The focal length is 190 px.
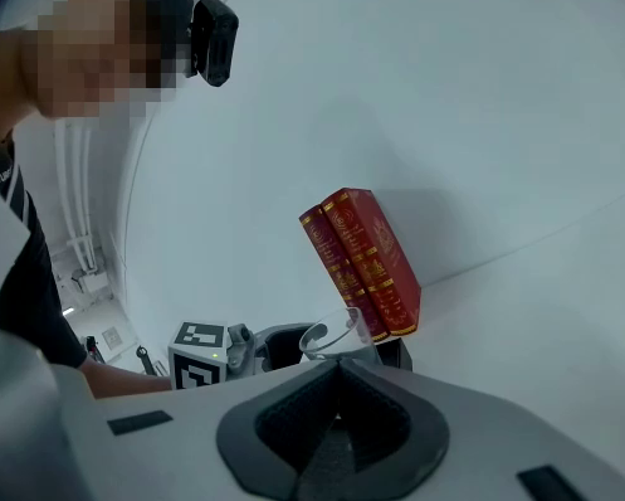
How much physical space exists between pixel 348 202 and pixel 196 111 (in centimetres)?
80.4

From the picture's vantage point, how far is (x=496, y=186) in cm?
27.7

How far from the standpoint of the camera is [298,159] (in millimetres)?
486

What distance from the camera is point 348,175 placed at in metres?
0.434

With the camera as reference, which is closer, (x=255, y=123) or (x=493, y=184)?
(x=493, y=184)

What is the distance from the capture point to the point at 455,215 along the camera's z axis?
33.8cm

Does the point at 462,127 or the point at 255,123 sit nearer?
the point at 462,127

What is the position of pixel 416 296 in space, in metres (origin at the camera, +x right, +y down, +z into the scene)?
(0.219, 0.096, 0.355)

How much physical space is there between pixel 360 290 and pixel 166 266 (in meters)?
1.295

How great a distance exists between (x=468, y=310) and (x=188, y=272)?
3.843 ft

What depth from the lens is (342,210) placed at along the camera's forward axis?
0.293 metres

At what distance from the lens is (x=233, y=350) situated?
21.2cm

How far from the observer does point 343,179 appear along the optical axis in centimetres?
44.2

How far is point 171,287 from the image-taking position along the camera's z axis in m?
1.160

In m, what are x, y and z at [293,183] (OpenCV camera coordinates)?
(-0.054, -0.184, 0.512)

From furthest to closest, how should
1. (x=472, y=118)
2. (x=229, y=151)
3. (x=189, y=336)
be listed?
1. (x=229, y=151)
2. (x=472, y=118)
3. (x=189, y=336)

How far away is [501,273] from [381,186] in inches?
12.29

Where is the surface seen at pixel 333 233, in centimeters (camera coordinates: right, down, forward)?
(3.5, -2.8, 31.1)

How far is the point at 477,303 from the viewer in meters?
0.240

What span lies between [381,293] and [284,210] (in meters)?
0.371

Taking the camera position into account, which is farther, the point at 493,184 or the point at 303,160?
the point at 303,160

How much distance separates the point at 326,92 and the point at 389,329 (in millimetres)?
552

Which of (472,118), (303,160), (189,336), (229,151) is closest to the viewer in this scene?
(189,336)
